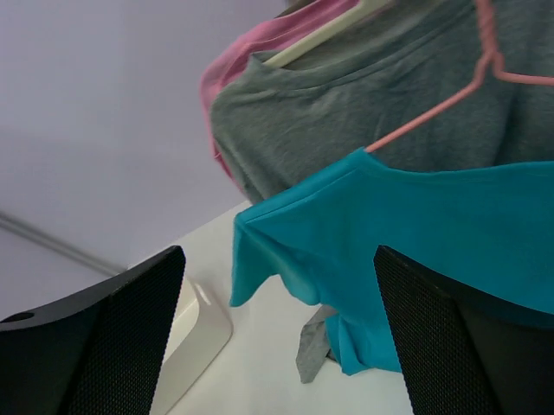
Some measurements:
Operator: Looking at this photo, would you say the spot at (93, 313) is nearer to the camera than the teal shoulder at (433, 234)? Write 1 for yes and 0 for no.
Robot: 1
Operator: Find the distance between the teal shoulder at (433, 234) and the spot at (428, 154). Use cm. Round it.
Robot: 13 cm
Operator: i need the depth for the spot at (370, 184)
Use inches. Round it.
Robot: 9 in
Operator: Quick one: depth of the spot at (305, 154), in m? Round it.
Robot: 0.35 m
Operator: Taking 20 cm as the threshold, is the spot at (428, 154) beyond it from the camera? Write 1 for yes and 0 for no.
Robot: 1
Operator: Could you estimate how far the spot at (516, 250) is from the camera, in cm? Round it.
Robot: 28 cm
